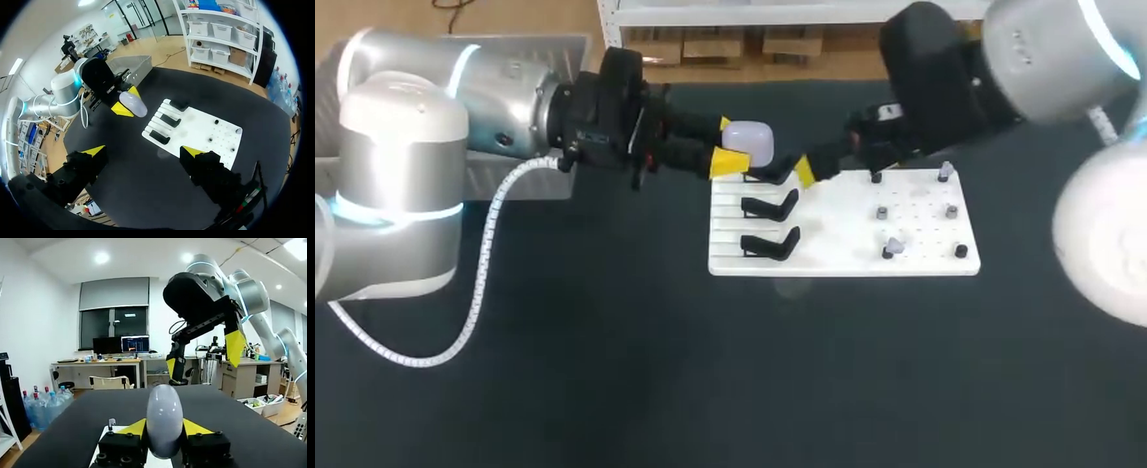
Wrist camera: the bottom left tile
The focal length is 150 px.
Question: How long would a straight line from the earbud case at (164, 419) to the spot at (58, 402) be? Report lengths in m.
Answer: 1.79 meters

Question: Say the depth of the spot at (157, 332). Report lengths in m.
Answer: 2.99 meters

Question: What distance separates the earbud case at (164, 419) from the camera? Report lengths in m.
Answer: 0.09 meters

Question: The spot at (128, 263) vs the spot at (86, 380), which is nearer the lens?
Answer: The spot at (128, 263)

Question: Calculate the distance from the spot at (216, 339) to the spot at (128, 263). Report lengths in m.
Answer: 2.06 meters

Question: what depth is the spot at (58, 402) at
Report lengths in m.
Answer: 1.38 meters

